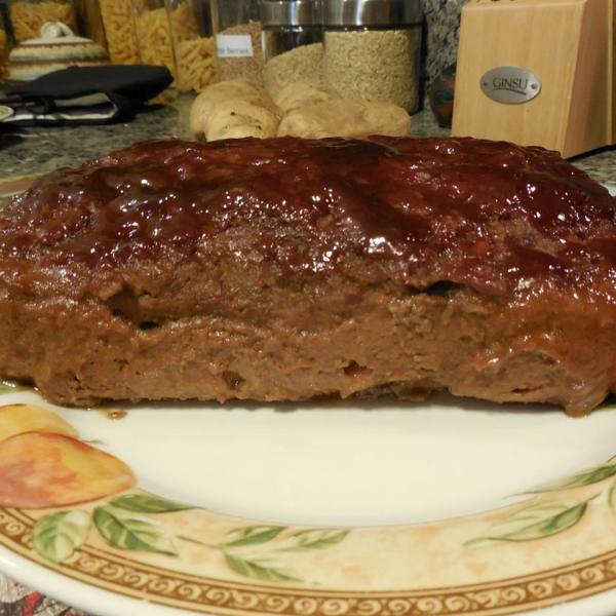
[request] distance camera the decorative canister at (53, 53)
Use centimeters.
[reply] 121.4 centimeters
[request] Please estimate how far the potato at (346, 119) lies from the decorative canister at (53, 53). Use centimeters.
[reply] 55.0 centimeters
[request] In this picture, how far from the camera is the spot at pixel (233, 13)? Use centimeters.
[reply] 99.7 centimeters
[request] Give the depth of the potato at (346, 119) relative to the camera. Use centimeters.
[reply] 82.8 centimeters
